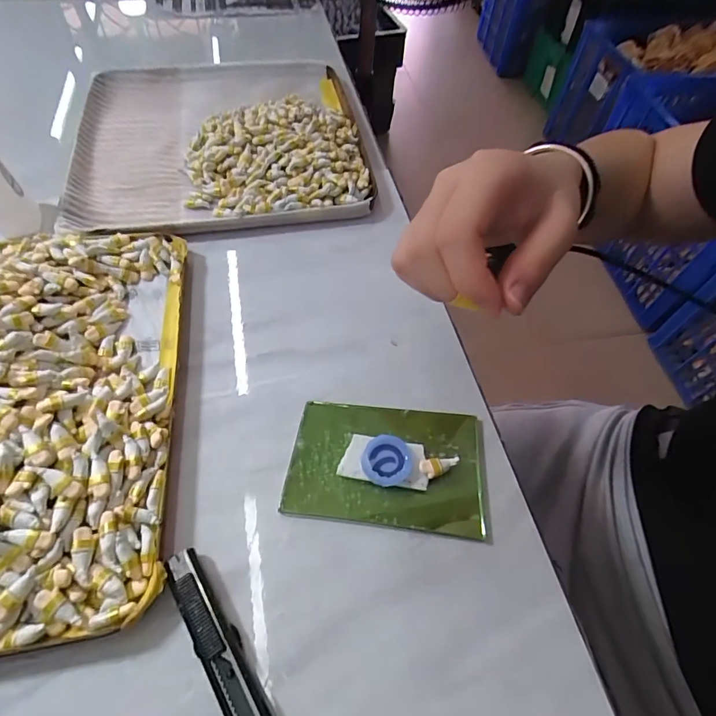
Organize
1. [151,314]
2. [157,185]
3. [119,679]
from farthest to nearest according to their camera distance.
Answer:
[157,185], [151,314], [119,679]

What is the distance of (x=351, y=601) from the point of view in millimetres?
204

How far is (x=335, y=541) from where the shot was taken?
0.714 feet

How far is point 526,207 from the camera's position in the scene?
203 mm

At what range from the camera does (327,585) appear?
20.7 cm

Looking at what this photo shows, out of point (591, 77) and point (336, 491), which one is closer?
point (336, 491)

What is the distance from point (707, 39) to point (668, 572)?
5.793 feet

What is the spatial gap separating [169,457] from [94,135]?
31.8 centimetres

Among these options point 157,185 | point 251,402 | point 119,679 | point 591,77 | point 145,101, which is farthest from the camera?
point 591,77

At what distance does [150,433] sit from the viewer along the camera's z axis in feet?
0.744

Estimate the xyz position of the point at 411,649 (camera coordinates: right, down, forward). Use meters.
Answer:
(0.024, 0.131, 0.195)

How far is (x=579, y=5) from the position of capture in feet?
5.246

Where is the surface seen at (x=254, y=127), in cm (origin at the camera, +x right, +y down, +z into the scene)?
(-8.7, -19.3, 36.3)

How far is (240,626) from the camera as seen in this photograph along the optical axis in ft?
0.641

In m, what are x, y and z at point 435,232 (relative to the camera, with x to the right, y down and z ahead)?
(0.035, -0.056, 0.192)

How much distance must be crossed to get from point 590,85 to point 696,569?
1.617 m

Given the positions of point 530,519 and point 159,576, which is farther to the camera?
point 530,519

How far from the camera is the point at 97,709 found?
179 mm

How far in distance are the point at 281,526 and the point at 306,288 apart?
6.34 inches

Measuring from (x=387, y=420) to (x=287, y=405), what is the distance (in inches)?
2.38

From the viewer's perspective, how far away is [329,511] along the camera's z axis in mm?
223

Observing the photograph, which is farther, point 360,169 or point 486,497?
point 360,169

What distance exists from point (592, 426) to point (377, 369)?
270 millimetres
